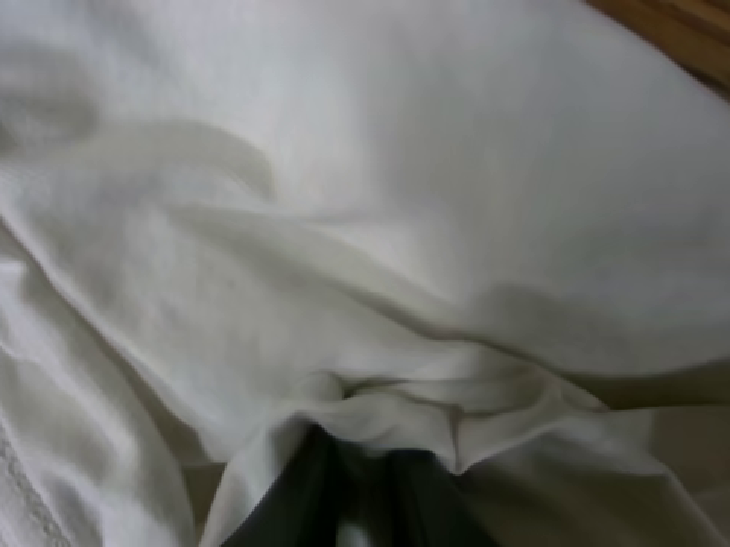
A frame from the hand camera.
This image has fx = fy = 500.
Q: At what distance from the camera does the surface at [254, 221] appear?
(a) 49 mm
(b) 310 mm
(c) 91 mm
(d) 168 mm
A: c
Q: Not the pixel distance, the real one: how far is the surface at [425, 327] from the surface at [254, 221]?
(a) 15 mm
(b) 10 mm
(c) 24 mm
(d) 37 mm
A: d
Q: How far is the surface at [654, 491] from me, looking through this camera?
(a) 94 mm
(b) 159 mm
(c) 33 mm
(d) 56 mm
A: a
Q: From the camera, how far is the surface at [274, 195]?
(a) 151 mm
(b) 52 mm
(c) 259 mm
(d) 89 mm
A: d
